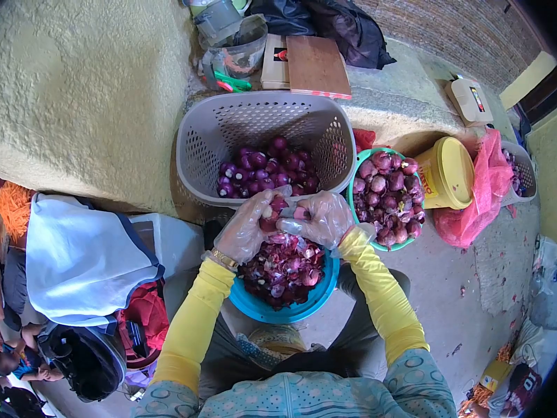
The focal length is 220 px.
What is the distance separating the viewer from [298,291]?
0.736 m

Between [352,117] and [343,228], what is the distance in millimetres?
457

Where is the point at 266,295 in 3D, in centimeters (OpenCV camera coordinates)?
(-4.1, 31.6, 74.4)

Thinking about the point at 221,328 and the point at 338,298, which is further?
the point at 338,298

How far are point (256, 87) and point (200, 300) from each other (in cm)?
61.0

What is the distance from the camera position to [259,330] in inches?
29.03

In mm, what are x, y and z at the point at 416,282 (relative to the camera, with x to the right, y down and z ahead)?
(691, 356, 861)

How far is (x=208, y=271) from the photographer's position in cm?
32.8

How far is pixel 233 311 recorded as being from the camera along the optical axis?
802mm

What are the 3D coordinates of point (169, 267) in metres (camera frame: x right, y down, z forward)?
(-0.277, 0.151, 0.485)

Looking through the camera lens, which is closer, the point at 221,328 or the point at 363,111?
the point at 221,328

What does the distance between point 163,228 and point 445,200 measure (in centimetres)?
94.4

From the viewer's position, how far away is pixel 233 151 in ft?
2.680

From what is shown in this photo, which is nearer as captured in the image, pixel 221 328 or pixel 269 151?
pixel 221 328

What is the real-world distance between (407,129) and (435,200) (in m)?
0.314

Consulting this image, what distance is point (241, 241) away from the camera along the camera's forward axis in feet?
1.126

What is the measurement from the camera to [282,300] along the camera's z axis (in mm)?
728

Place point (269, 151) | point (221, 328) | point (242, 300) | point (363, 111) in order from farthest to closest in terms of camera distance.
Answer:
point (269, 151)
point (242, 300)
point (363, 111)
point (221, 328)

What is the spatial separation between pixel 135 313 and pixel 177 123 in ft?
1.790

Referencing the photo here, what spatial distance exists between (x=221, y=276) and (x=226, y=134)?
0.541 meters

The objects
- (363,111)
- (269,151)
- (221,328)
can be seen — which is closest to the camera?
(221,328)

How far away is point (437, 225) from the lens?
0.867m

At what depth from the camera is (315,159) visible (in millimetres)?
812
